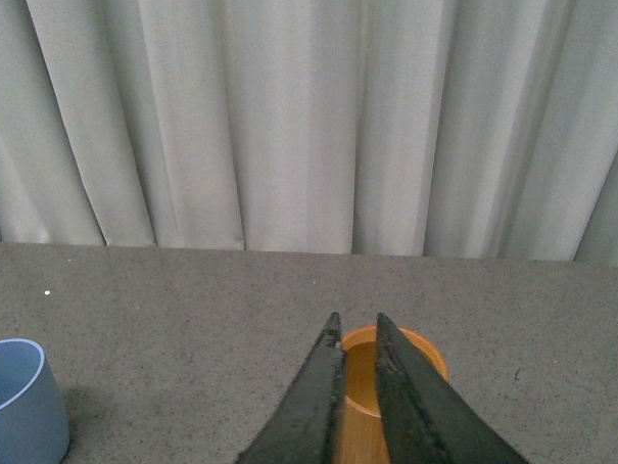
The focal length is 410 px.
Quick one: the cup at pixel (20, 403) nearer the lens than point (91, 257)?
yes
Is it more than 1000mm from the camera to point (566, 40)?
no
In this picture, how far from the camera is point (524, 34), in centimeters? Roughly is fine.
approx. 48cm
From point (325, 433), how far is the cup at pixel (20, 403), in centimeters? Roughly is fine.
approx. 32cm
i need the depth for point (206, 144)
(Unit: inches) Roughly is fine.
approx. 22in
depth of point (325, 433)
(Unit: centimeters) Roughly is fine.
approx. 6cm
